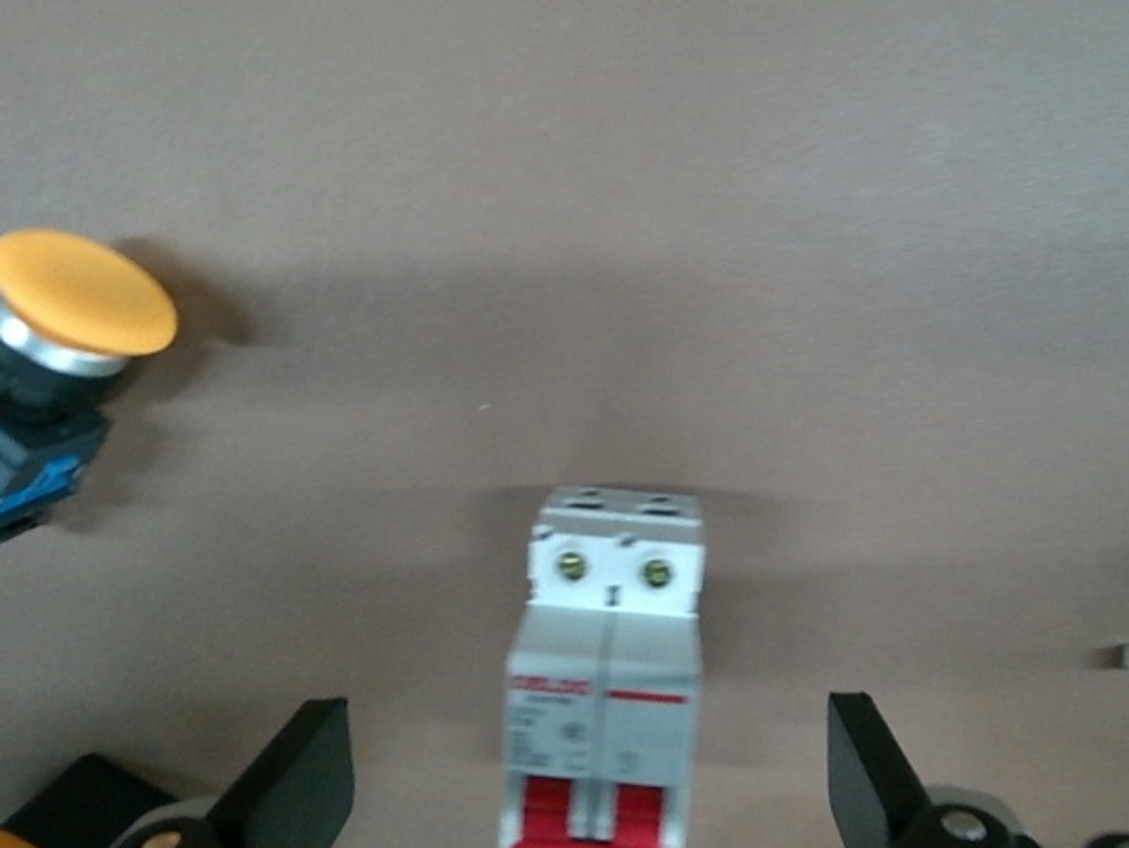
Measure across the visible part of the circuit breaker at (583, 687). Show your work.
Real size ~ 3.6 cm
Edges: (507, 682), (699, 697)
Size in the image = sqrt((699 - 507)**2 + (697 - 682)**2) = 193 px
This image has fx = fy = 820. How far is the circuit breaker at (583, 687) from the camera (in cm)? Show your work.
Depth = focal length * real size / size in the image = 820 * 3.6 / 193 = 15.3 cm
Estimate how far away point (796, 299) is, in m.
0.20
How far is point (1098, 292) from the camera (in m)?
0.20
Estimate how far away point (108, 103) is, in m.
0.20
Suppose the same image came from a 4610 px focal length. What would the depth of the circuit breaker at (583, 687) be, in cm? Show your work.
Depth = focal length * real size / size in the image = 4610 * 3.6 / 193 = 86.0 cm
